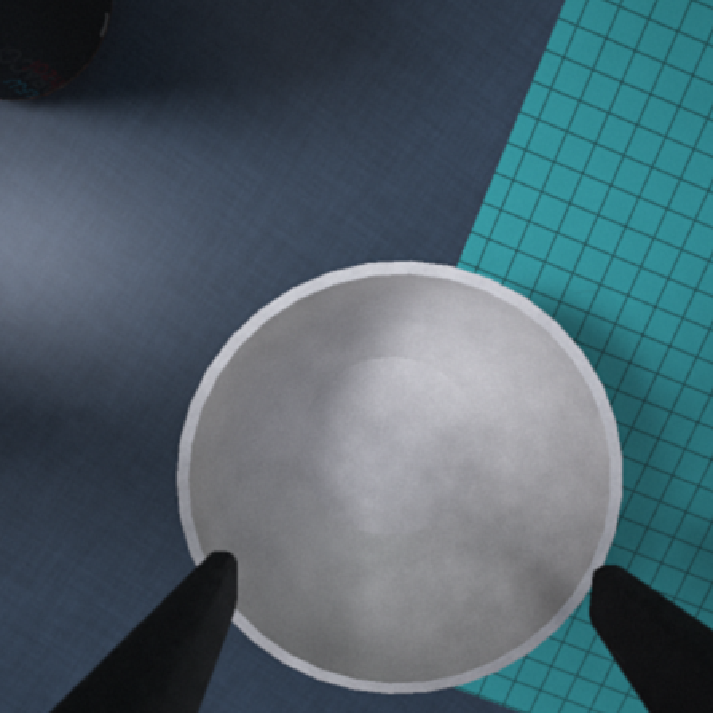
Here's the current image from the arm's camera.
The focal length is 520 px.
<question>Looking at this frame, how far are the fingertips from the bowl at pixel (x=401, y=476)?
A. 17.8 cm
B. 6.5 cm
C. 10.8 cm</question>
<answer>B</answer>
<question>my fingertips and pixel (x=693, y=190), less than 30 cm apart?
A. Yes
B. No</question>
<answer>A</answer>
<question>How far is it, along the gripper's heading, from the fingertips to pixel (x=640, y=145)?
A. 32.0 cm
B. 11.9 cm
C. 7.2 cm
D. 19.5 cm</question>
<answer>C</answer>
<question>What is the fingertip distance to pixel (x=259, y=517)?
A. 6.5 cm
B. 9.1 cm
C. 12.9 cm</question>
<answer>A</answer>
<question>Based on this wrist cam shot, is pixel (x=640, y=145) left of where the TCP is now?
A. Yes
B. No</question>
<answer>B</answer>
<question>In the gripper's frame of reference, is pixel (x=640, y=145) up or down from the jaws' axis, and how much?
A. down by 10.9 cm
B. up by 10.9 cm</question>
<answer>B</answer>
